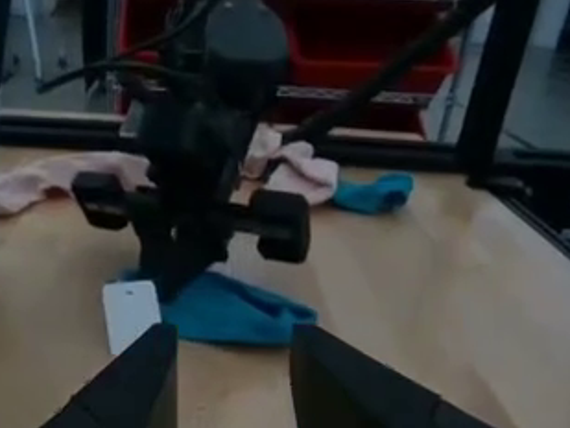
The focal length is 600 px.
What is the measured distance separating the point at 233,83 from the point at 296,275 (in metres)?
0.165

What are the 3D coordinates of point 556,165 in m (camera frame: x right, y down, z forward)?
(0.334, -0.059, 0.818)

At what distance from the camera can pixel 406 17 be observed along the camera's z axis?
2374 mm

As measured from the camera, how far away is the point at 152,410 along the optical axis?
0.227ft

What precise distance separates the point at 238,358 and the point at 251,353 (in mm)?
10

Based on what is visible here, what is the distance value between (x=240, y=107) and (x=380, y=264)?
19.2 centimetres

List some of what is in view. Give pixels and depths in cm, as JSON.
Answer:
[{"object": "sock", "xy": [224, 310], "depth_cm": 41.0}]

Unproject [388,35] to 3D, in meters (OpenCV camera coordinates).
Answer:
(0.376, -0.670, 2.397)

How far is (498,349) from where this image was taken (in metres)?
0.432

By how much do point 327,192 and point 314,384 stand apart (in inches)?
21.52

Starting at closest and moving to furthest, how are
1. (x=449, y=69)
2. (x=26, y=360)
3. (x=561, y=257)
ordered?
(x=26, y=360)
(x=561, y=257)
(x=449, y=69)

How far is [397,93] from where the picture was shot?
2.322 m

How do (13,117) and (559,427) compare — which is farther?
(13,117)

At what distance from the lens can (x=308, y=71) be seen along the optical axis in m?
2.150

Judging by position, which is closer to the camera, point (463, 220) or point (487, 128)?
point (463, 220)

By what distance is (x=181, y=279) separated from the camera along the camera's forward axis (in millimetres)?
421

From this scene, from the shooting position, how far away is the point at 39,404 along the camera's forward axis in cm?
30.8

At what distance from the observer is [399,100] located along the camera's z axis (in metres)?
2.333
